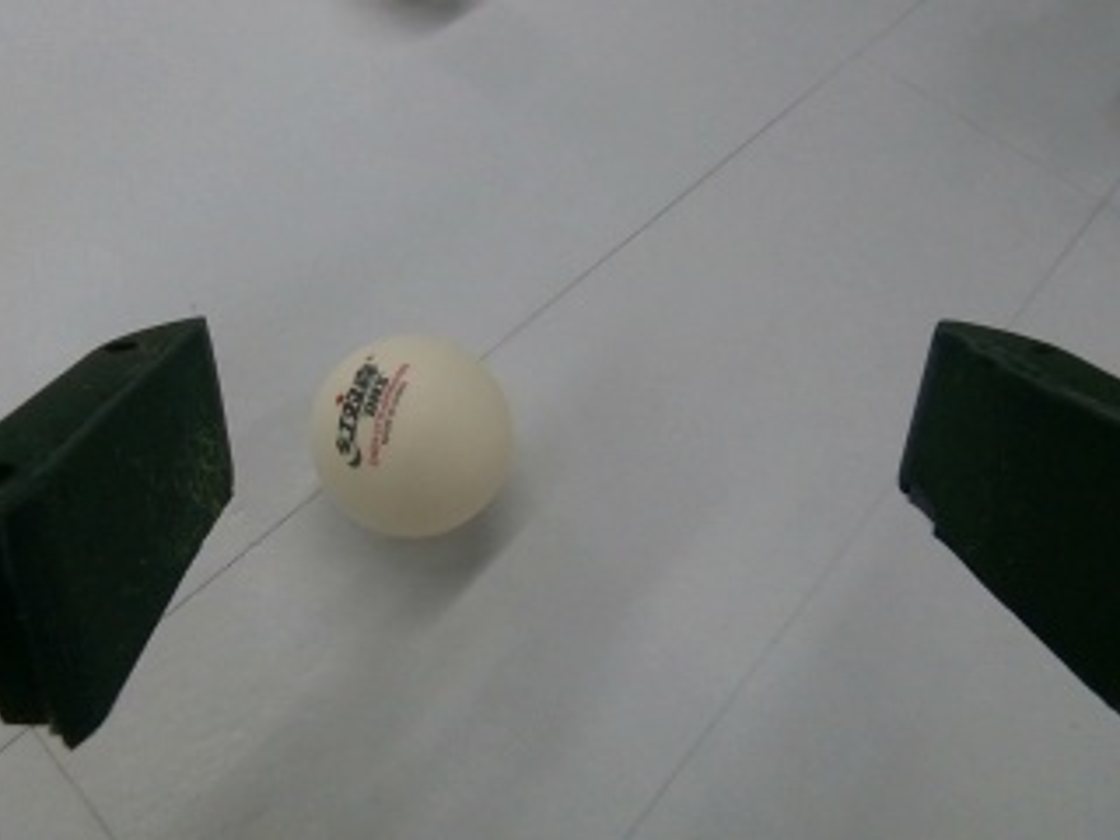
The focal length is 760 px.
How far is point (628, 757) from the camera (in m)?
0.144
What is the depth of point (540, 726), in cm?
14.5
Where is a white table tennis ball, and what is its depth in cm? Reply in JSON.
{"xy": [411, 421], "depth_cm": 13.4}
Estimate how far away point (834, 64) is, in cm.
25.9
